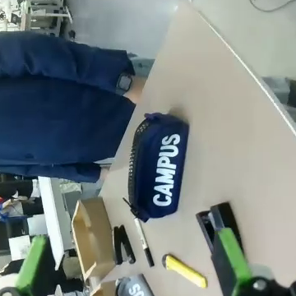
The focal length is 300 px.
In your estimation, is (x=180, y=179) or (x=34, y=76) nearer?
(x=180, y=179)

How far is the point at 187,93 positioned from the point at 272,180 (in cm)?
24.2

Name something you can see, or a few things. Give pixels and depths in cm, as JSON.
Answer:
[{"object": "navy pouch", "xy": [159, 167], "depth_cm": 55.9}]

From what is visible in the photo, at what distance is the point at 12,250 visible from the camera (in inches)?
194.29

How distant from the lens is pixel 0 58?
632 mm

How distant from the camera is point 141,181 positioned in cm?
56.3

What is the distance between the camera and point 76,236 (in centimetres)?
108.9

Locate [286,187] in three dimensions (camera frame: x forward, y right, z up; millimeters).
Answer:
(359, 184, -50)

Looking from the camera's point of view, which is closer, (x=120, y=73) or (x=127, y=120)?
(x=120, y=73)

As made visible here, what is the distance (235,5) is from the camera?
1.39 m

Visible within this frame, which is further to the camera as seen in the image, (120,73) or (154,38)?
(154,38)

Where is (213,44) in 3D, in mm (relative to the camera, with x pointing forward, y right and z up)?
(467, 112, 172)

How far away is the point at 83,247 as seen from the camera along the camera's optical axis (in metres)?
1.07

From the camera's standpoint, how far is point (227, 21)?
1451 millimetres

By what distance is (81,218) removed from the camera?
1.07m

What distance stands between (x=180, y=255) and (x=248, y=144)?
29.9cm

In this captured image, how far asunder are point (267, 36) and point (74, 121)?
3.274ft

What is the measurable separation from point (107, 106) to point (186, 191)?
1.233 ft
